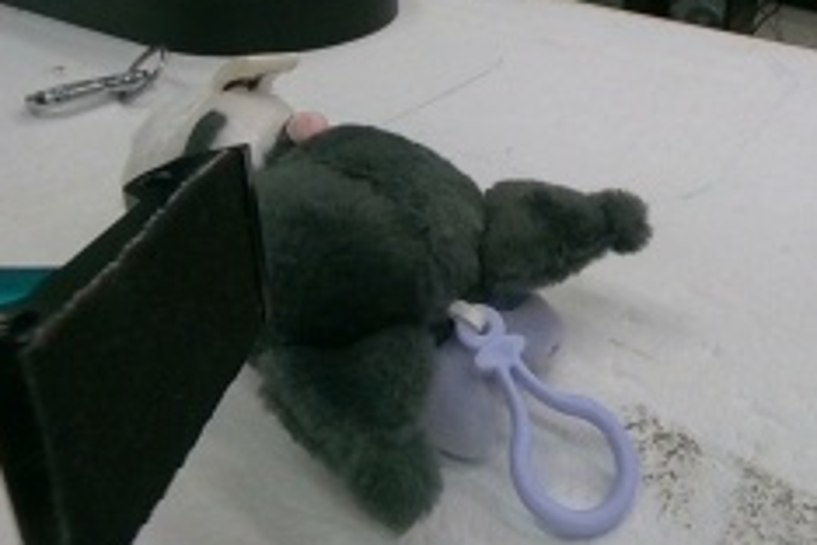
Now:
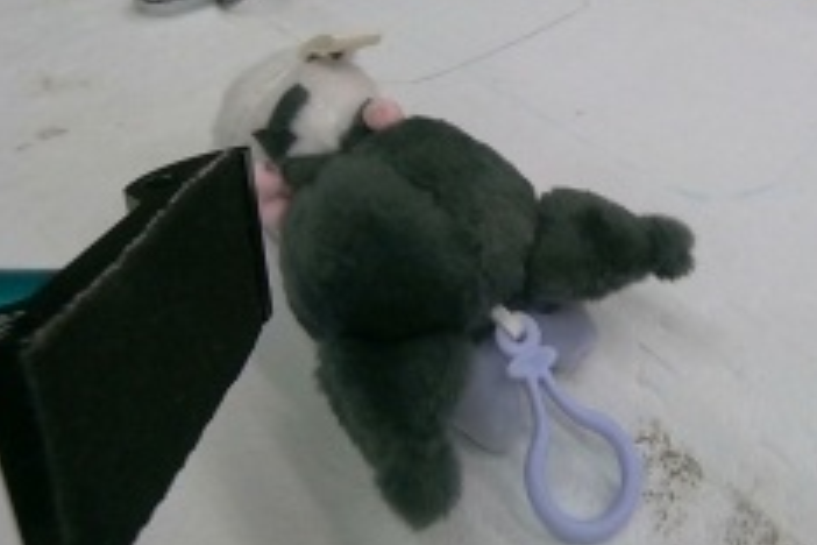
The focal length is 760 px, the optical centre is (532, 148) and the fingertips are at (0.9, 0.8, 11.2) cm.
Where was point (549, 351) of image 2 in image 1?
[517, 338]
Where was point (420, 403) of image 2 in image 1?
[384, 393]
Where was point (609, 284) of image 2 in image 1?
[568, 262]
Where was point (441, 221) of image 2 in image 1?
[383, 206]
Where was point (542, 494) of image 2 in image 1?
[534, 489]
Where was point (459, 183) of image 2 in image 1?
[397, 171]
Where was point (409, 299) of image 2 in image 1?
[358, 291]
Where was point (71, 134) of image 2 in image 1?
out of view
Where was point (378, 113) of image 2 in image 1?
[303, 124]
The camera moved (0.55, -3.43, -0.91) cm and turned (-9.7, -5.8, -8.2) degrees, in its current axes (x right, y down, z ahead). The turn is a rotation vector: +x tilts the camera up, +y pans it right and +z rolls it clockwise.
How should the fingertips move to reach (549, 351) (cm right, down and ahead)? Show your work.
Same point in image 1: (517, 338)
Lens distortion: small
With the camera's turn undone = (517, 338) rotated by (9.7, 5.8, 8.2) degrees = (576, 208)
Disparity in y = 208 - 351 = -143 px
Pixels from centre = 208 - 148 = 60 px
Depth = (focal length · move down - pixels from centre · move ahead) / disparity = (760 · (-3.43) - 60 · (-0.91)) / (-143) = (-2606.8 - (-54.6)) / (-143) = -2552.2 / (-143) = 17.8 cm
Right of the camera = (x - centre x) · depth / focal length = (549 - 532) · 17.8 / 760 = 0.4 cm
Down from the camera = (y - centre y) · depth / focal length = (351 - 148) · 17.8 / 760 = 4.8 cm
From the fingertips = (right, down, depth) - fingertips = (0.4, 4.8, 17.8) - (0.9, 0.8, 11.2) = (-0.5, 4.0, 6.6) cm
Between the fingers? no
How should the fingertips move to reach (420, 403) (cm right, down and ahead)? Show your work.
Same point in image 1: (384, 393)
Lens distortion: small
With the camera's turn undone = (384, 393) rotated by (9.7, 5.8, 8.2) degrees = (444, 238)
Disparity in y = 238 - 403 = -165 px
Pixels from centre = 238 - 148 = 90 px
Depth = (focal length · move down - pixels from centre · move ahead) / disparity = (760 · (-3.43) - 90 · (-0.91)) / (-165) = (-2606.8 - (-81.9)) / (-165) = -2524.9 / (-165) = 15.3 cm
Right of the camera = (x - centre x) · depth / focal length = (420 - 532) · 15.3 / 760 = -2.3 cm
Down from the camera = (y - centre y) · depth / focal length = (403 - 148) · 15.3 / 760 = 5.1 cm
From the fingertips = (right, down, depth) - fingertips = (-2.3, 5.1, 15.3) - (0.9, 0.8, 11.2) = (-3.2, 4.3, 4.1) cm
Between the fingers? no
